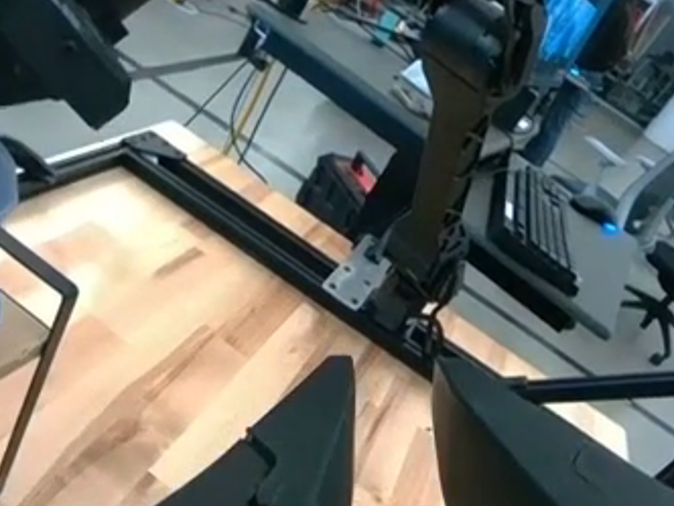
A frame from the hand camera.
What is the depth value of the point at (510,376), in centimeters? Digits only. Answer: 83.1
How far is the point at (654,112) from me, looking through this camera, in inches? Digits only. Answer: 176.1
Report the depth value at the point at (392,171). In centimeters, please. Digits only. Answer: 108.1
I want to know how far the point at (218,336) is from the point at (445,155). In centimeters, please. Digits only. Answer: 27.2
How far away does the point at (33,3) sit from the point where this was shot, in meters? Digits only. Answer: 0.198
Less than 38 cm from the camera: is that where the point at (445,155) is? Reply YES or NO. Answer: NO
